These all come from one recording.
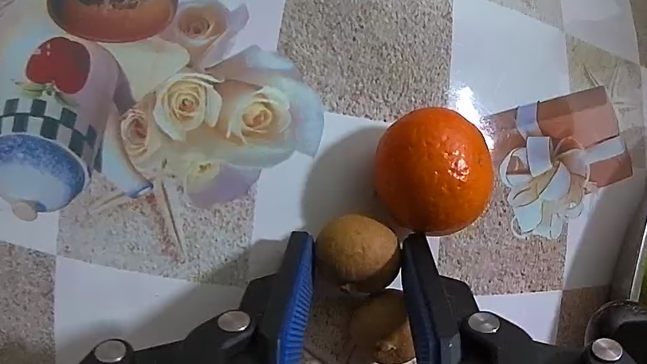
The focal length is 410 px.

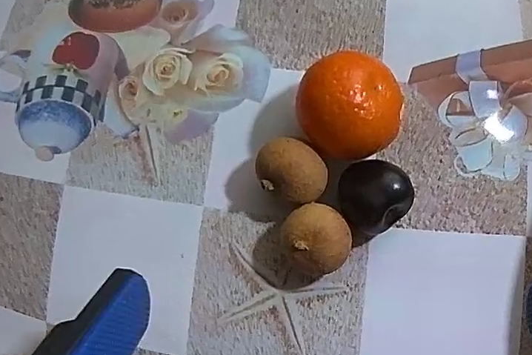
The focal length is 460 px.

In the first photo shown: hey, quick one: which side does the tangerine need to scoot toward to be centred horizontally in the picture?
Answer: Left.
